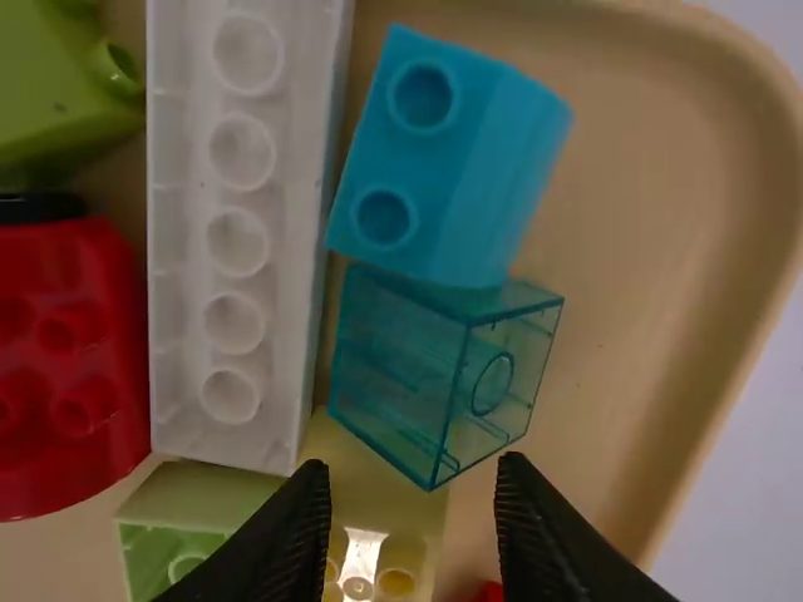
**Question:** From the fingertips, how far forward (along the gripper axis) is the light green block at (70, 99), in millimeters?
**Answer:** Approximately 15 mm.

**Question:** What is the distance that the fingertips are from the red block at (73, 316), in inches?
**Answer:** Approximately 2.8 in.

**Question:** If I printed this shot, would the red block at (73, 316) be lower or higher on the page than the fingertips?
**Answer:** Higher.

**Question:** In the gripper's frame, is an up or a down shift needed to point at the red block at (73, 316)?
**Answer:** Up.

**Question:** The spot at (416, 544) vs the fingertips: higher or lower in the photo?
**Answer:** Lower.

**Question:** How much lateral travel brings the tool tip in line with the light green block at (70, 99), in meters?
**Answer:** 0.056 m to the left.

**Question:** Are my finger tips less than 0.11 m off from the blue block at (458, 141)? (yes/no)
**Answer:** Yes.

